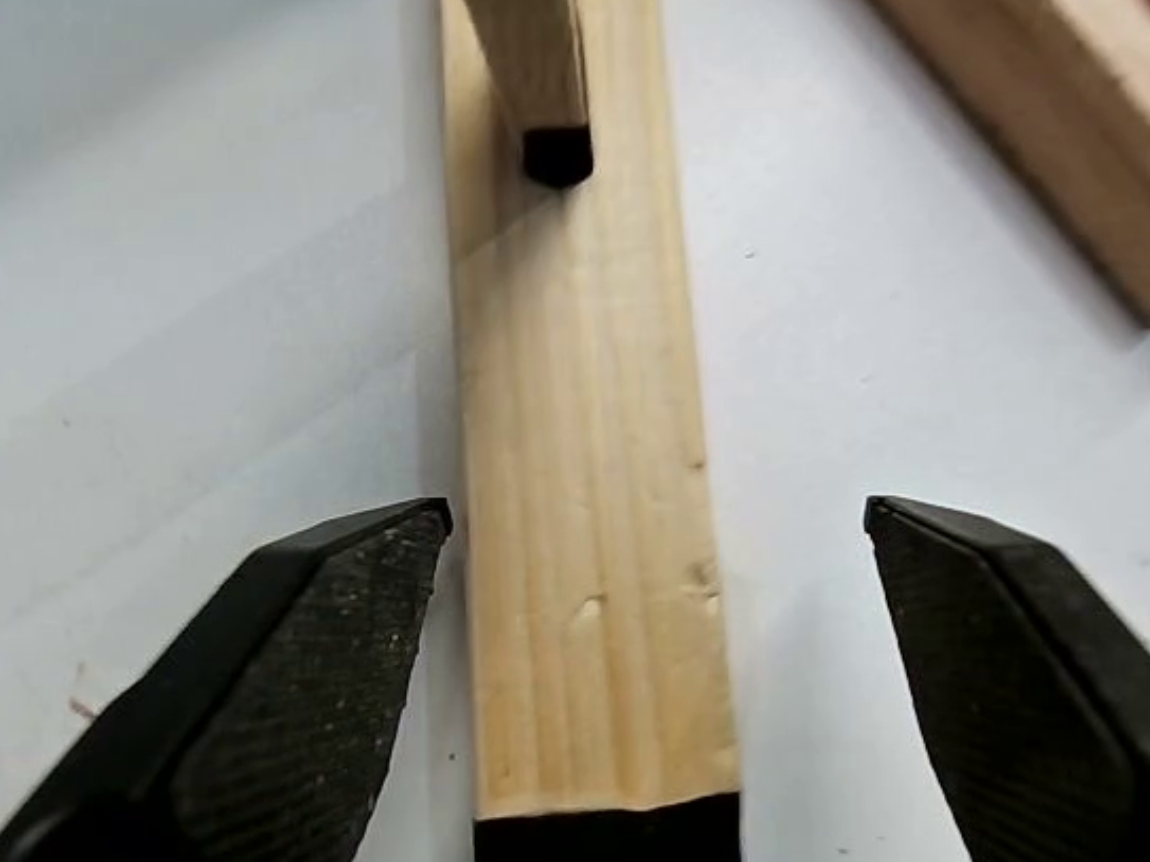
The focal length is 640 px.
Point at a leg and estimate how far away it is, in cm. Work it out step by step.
Position in the image: (587, 431)
Endpoints: (465, 440), (700, 427)
Size in the image = √((700 - 465)² + (440 - 427)²) = 235 px
Physical size ≈ 3.5 cm
Depth = focal length · physical size / size in the image = 640 · 3.5 / 235 = 9.5 cm
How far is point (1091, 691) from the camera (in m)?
0.06
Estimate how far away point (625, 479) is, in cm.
9.2
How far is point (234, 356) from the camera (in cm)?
11.0
